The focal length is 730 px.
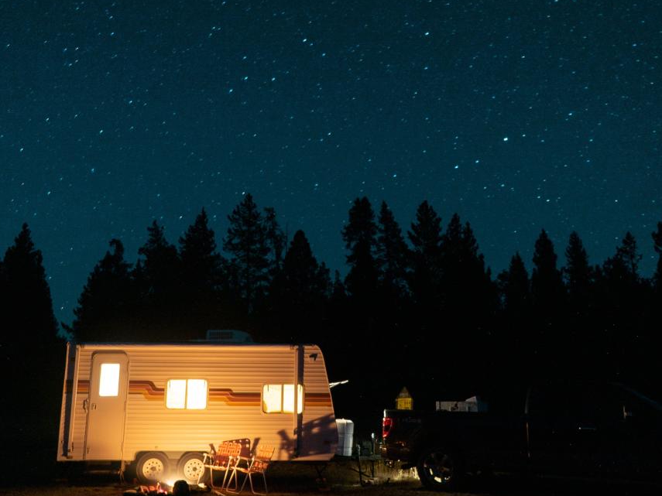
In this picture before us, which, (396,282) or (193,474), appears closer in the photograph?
(193,474)

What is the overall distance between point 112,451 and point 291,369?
3223 mm

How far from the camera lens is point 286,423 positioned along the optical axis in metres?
12.6

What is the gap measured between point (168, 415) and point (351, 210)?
38200mm

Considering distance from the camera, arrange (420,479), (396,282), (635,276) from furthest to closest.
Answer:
1. (635,276)
2. (396,282)
3. (420,479)

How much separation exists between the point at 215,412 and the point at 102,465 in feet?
6.79

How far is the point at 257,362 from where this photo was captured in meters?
12.8

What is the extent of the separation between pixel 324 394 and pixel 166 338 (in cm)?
3288

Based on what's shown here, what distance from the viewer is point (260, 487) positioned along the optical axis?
12671 mm

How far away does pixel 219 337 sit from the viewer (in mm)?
13731

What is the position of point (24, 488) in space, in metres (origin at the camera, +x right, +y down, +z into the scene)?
(-5.10, 4.01, 12.40)

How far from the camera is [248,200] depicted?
56.4 m

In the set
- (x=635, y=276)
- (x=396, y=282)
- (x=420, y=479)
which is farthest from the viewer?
(x=635, y=276)

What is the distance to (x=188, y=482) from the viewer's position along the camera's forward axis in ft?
40.5

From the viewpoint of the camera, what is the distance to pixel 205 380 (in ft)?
41.6

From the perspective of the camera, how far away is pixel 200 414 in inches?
495

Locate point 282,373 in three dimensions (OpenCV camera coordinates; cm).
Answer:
(-84, 216, 1270)

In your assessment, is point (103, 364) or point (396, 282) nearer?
point (103, 364)

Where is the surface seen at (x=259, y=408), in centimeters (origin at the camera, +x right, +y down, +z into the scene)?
(-121, 275, 1260)

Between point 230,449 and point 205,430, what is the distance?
896 mm

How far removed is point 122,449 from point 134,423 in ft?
1.45

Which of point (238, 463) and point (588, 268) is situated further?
point (588, 268)

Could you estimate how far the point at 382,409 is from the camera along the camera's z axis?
35.3m
